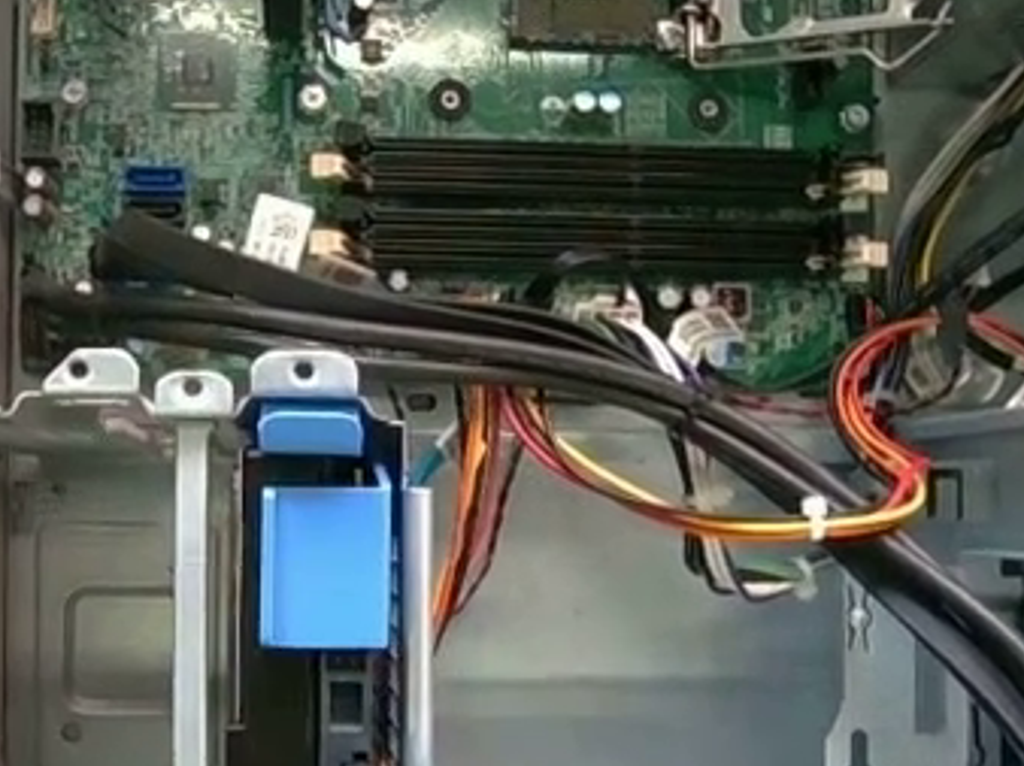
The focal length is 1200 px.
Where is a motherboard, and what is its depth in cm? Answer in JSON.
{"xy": [359, 28], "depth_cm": 33.8}
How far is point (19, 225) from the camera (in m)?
0.331
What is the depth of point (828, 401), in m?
0.312
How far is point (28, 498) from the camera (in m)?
0.344
